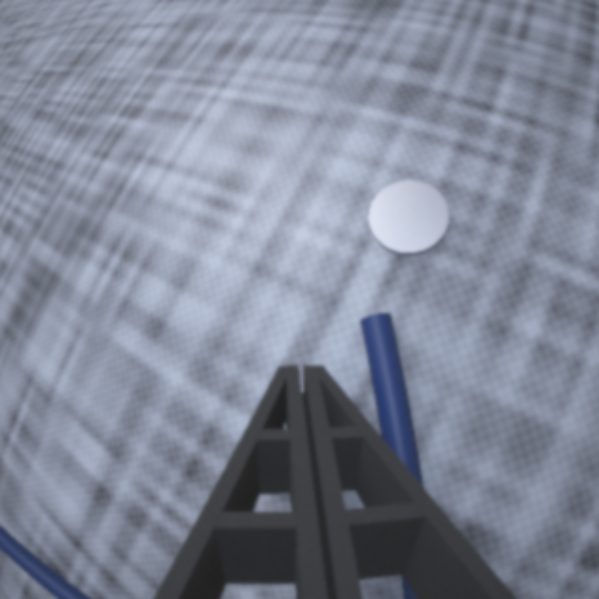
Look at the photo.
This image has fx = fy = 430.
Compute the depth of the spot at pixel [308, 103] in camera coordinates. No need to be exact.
Roughly 109 mm.
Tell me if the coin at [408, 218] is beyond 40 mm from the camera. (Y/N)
Y.
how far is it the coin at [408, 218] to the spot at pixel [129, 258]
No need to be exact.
Roughly 75 mm.
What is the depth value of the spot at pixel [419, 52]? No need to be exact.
Roughly 104 mm.
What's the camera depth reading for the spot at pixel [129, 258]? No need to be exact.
Roughly 113 mm.
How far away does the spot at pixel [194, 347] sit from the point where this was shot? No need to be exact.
Roughly 99 mm.
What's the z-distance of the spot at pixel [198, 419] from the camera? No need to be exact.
Roughly 93 mm.
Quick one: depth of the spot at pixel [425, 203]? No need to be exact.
Roughly 89 mm.
